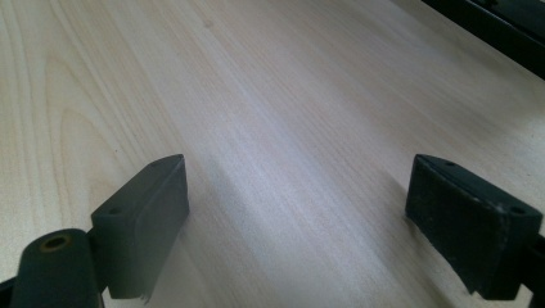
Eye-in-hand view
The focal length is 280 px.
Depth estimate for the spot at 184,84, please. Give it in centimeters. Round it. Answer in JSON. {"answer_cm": 13}
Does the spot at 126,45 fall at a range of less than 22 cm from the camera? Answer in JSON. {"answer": true}
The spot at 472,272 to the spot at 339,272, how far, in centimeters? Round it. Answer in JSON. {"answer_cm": 4}
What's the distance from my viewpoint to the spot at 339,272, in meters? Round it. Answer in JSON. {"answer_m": 0.09}
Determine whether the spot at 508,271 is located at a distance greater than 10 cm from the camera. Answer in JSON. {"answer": false}
